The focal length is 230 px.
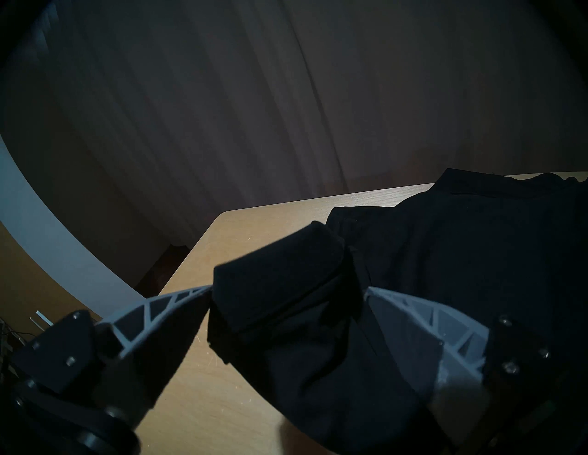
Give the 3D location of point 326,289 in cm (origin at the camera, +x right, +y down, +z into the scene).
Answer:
(1.7, 3.0, 10.5)

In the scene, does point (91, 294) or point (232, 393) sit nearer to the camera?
point (232, 393)

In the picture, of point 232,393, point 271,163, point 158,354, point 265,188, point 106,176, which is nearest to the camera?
point 158,354

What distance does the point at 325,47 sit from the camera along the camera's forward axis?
62.6cm

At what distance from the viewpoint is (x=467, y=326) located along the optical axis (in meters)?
0.061

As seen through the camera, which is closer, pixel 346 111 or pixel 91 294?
pixel 346 111

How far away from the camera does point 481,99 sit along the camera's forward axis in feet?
1.842

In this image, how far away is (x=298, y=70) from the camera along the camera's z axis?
27.09 inches

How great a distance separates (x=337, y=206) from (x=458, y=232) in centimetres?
16.2

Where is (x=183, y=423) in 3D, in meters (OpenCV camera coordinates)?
(-0.101, 0.188, 0.174)

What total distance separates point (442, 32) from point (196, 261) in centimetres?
84.5

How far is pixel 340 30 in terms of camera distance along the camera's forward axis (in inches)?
22.86

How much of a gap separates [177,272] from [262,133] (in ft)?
2.316

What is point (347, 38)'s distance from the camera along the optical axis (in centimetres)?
58.9

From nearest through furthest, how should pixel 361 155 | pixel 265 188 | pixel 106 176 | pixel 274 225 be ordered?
1. pixel 274 225
2. pixel 361 155
3. pixel 265 188
4. pixel 106 176

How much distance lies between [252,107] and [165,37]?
1.468 ft

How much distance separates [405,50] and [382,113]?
20.2cm

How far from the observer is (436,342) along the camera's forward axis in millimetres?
61

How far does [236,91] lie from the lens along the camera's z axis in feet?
2.621

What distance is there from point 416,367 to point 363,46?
0.804 m

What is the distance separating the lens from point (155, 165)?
127.7 centimetres

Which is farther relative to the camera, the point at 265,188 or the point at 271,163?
the point at 265,188

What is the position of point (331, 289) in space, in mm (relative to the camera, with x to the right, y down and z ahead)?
(20, 31, 106)
